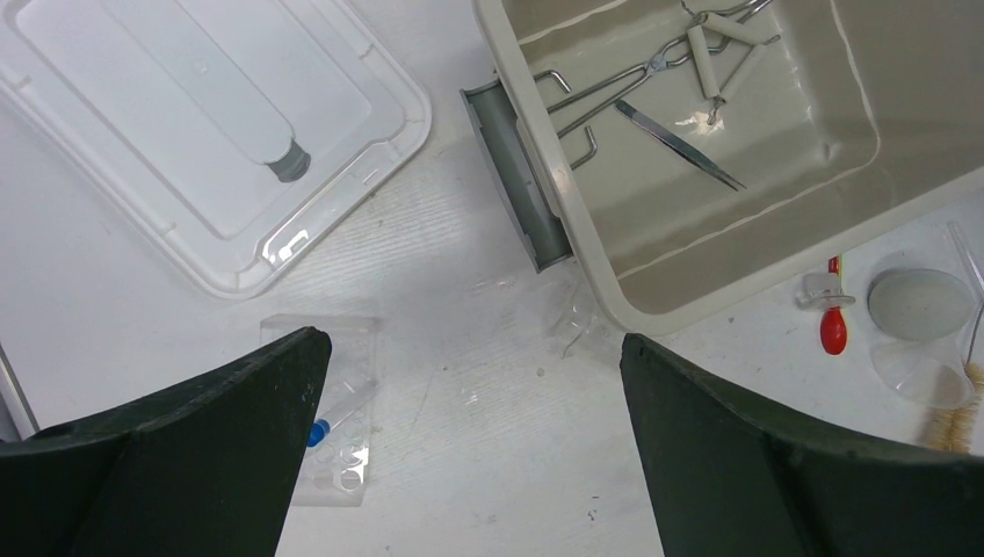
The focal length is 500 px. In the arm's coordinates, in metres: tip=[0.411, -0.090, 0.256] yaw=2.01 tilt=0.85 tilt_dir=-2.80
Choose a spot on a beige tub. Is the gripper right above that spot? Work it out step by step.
Beige tub: at (845, 134)
Where the gripper would land: (449, 294)
Offset right in the picture: about 0.316 m
Offset up in the picture: about 0.132 m
Picture right, in the arm's axes = (cos(yaw), sin(yaw)) = (cos(2.01), sin(2.01)) = (-0.425, 0.905)
Picture up, in the arm's axes = (-sin(yaw), cos(yaw)) = (-0.905, -0.425)
Move = offset right * picture right + offset up * picture up = 0.316 * (-0.425, 0.905) + 0.132 * (-0.905, -0.425) = (-0.254, 0.230) m
Target = tip + move = (0.411, -0.090) + (-0.254, 0.230) = (0.157, 0.140) m
Distance to move = sqrt((-0.254)^2 + 0.230^2) = 0.343 m
Lined up (within 0.02 m)? 0.343 >= 0.02, so no
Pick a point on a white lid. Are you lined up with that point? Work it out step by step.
White lid: at (189, 95)
Where the gripper would land: (449, 294)
Offset right in the picture: about -0.189 m
Offset up in the picture: about 0.144 m
Picture right, in the arm's axes = (cos(yaw), sin(yaw)) = (cos(2.01), sin(2.01)) = (-0.425, 0.905)
Picture up, in the arm's axes = (-sin(yaw), cos(yaw)) = (-0.905, -0.425)
Move = offset right * picture right + offset up * picture up = -0.189 * (-0.425, 0.905) + 0.144 * (-0.905, -0.425) = (-0.050, -0.232) m
Target = tip + move = (0.411, -0.090) + (-0.050, -0.232) = (0.361, -0.322) m
Distance to move = sqrt((-0.050)^2 + (-0.232)^2) = 0.237 m
Lined up (within 0.02 m)? 0.237 >= 0.02, so no
